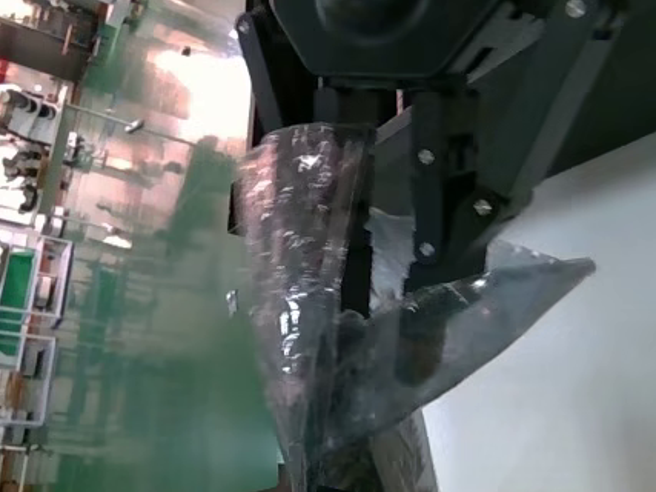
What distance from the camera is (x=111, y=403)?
4.28 metres

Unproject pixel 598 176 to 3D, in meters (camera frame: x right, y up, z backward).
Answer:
(0.204, 0.053, -0.476)

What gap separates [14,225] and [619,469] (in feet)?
21.90

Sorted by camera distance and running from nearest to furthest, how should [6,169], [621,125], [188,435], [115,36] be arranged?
1. [621,125]
2. [188,435]
3. [6,169]
4. [115,36]

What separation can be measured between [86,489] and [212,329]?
7.385 ft

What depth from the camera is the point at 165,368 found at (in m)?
3.50

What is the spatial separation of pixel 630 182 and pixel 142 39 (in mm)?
5753

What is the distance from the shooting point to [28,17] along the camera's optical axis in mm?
6521

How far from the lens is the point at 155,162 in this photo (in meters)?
4.56

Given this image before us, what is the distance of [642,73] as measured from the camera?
14.98 inches

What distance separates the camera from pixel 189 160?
389.5cm

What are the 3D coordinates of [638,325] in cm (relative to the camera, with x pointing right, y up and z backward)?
(20.9, -5.4, -42.4)

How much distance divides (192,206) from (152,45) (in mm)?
2229

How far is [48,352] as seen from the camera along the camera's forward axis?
595.3 centimetres

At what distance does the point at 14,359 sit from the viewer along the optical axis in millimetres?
5756

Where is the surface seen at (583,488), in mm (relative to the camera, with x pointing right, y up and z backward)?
(175, -167, -425)

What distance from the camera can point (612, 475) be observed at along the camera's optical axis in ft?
1.35

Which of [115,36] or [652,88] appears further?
[115,36]

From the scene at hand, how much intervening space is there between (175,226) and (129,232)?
112.1cm

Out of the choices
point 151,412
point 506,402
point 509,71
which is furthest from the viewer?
point 151,412

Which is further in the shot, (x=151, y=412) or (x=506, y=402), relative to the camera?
(x=151, y=412)

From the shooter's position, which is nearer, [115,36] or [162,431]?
[162,431]

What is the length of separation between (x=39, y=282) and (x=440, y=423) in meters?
6.34
